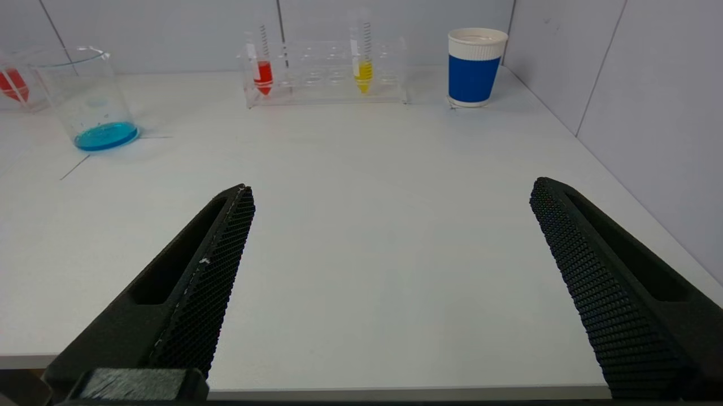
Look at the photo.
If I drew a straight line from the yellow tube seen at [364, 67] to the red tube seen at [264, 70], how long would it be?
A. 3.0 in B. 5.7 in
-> B. 5.7 in
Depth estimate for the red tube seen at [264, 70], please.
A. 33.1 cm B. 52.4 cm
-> B. 52.4 cm
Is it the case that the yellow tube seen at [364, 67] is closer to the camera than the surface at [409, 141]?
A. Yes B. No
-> B. No
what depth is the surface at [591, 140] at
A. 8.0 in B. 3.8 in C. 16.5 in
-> C. 16.5 in
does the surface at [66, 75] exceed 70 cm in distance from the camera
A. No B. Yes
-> A. No
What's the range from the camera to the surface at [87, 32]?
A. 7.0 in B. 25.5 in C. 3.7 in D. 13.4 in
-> B. 25.5 in
